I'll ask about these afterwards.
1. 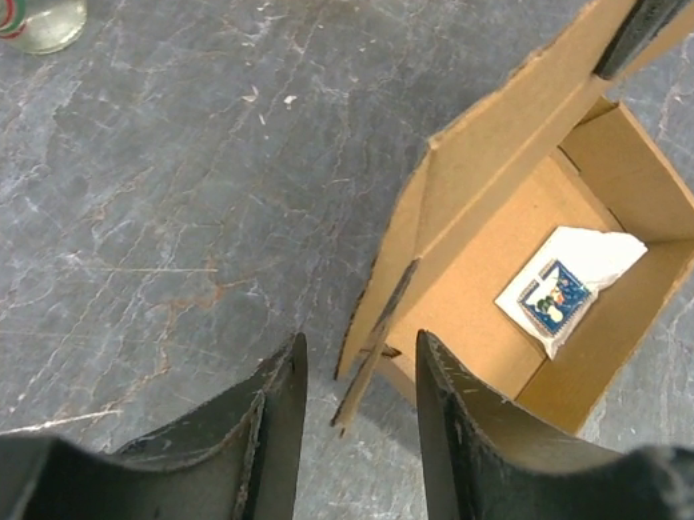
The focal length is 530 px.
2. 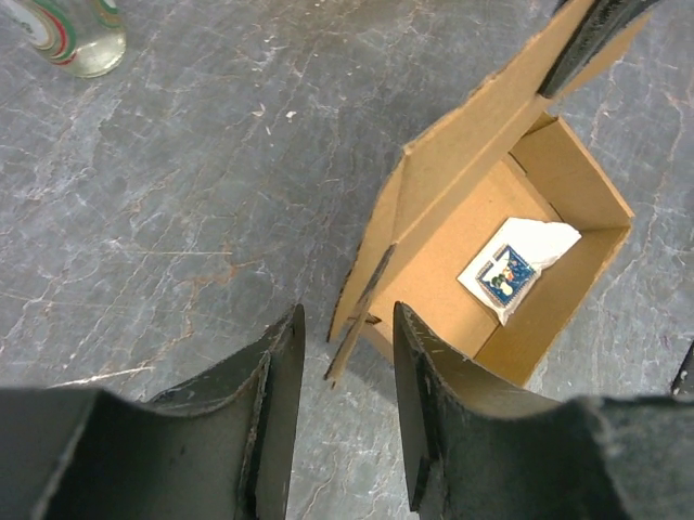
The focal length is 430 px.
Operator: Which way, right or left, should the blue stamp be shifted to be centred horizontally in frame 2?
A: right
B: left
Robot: B
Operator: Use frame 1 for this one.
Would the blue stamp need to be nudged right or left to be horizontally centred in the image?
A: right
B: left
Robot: B
